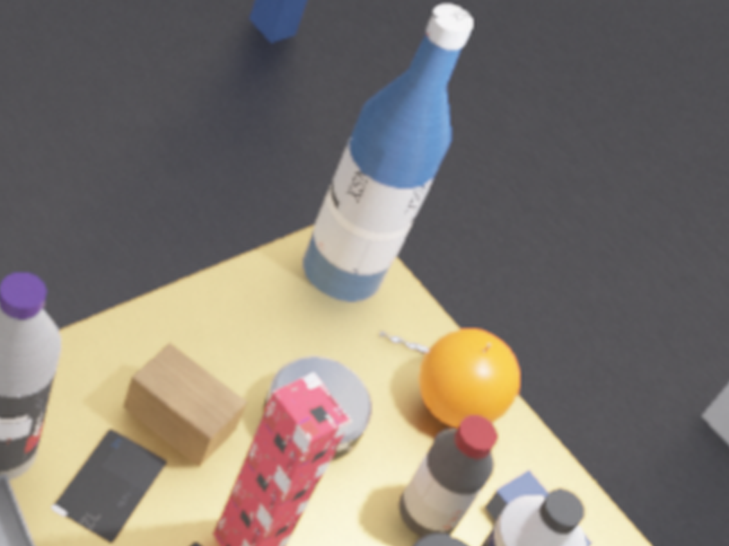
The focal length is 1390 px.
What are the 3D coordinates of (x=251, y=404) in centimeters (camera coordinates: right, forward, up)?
(-9.3, 114.2, -10.8)

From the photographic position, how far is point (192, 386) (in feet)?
3.553

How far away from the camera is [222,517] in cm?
103.4

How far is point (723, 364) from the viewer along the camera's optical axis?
8.407ft

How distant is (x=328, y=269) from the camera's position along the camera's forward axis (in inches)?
48.04

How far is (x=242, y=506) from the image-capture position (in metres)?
1.003

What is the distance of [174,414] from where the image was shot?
3.501 ft

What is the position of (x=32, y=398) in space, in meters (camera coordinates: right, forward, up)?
(-0.230, 0.959, -0.087)

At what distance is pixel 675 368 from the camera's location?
2.521 metres

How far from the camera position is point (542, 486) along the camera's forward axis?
1143mm

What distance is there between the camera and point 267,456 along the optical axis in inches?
37.47
